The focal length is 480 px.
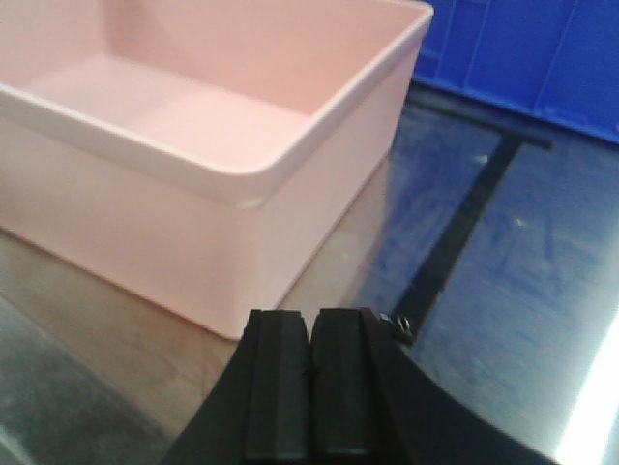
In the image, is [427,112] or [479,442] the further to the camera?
[427,112]

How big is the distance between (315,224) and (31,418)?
5.71 inches

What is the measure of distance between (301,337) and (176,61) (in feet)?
1.322

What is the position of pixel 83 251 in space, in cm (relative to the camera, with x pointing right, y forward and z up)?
(-11.1, 23.8, -1.7)

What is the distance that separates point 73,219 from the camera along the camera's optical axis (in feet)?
0.727

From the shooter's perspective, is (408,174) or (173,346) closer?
(173,346)

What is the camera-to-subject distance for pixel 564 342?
240mm

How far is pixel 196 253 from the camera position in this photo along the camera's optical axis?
0.191 meters

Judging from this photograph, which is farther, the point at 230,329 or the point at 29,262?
the point at 29,262

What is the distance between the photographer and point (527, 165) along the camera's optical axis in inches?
14.78

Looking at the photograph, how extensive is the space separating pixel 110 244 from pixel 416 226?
18.0cm

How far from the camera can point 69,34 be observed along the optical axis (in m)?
0.428

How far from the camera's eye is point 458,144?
0.392 m

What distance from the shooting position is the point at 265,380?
0.274 ft

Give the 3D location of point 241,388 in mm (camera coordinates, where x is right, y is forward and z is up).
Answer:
(-11, 81, -29)

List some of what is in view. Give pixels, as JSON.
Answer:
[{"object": "bin", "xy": [192, 146]}]

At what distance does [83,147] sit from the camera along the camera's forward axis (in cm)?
18.2

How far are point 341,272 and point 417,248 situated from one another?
0.053 meters
